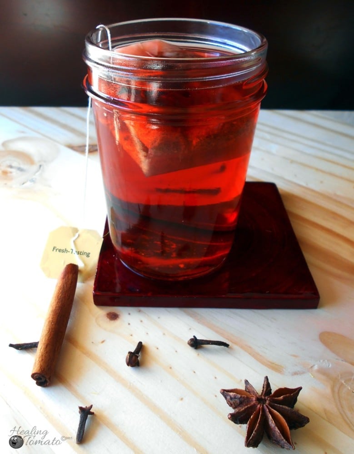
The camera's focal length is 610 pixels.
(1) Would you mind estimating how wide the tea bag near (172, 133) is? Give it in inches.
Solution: 1.9
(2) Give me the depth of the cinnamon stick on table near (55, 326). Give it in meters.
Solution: 0.242
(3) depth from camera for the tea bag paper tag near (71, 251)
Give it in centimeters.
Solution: 28.5
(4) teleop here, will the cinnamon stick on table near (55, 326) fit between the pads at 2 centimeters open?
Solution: yep
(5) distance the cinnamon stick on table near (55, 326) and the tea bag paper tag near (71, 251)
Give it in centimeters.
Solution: 5.1
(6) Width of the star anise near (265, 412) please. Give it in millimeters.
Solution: 32
